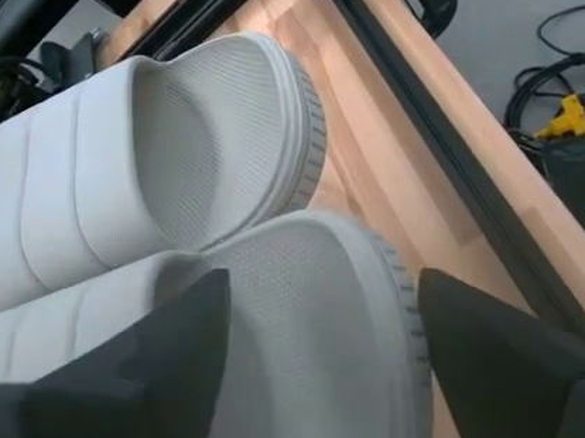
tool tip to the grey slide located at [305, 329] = 13 millimetres
